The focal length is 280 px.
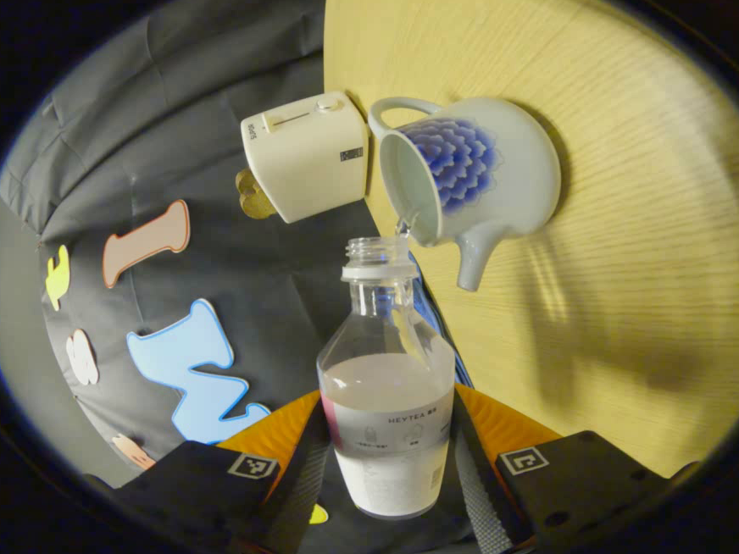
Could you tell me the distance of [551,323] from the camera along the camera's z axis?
0.146 m

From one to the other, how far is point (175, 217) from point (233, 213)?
5.76 inches

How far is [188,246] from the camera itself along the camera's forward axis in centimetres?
45.2

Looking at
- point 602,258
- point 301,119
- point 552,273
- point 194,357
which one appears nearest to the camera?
point 602,258

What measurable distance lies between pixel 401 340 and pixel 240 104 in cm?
67.4

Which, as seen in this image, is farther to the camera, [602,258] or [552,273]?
[552,273]

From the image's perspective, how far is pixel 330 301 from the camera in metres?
0.468

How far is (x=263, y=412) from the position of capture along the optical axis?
42.8 centimetres

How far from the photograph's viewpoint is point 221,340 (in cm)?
43.8

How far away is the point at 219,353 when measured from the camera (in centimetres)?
43.5

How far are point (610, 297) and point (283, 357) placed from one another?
0.471 metres

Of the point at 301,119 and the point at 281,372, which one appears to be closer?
the point at 301,119

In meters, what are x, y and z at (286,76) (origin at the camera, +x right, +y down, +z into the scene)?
(-0.199, -0.521, 0.439)

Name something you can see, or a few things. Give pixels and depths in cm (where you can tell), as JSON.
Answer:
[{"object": "toaster", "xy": [308, 157], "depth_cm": 27.5}, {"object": "lidless teapot", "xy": [470, 174]}, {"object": "table", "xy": [642, 216]}, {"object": "water bottle", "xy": [388, 386]}]

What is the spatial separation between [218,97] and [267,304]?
22.08 inches

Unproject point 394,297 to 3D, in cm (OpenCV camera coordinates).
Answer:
(1.0, 1.0, 10.8)

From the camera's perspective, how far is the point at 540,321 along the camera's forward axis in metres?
0.158

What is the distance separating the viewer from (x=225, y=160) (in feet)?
1.552
